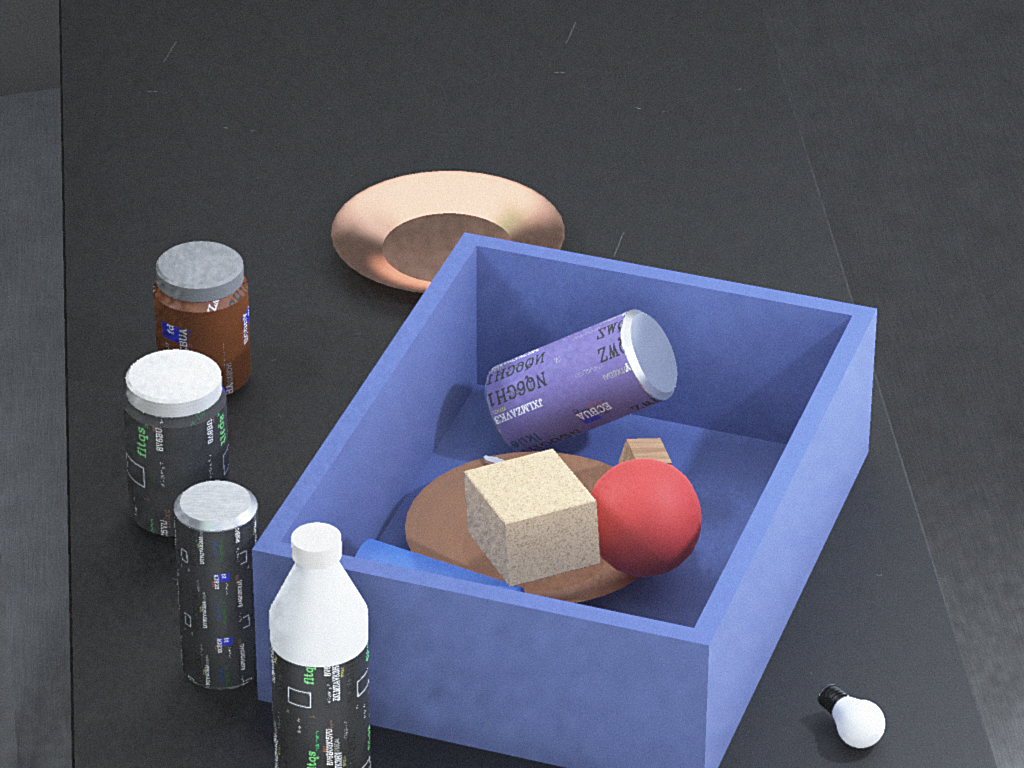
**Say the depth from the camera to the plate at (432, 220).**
3.15 metres

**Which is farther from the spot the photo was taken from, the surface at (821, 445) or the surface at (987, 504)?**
the surface at (987, 504)

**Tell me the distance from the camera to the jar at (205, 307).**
2.91 metres

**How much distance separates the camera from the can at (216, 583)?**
2.62 metres

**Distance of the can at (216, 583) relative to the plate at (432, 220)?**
0.60 metres

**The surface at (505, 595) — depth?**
2.56 metres

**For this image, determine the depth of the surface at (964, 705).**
2.67 metres

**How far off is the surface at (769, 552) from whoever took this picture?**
2.64 metres

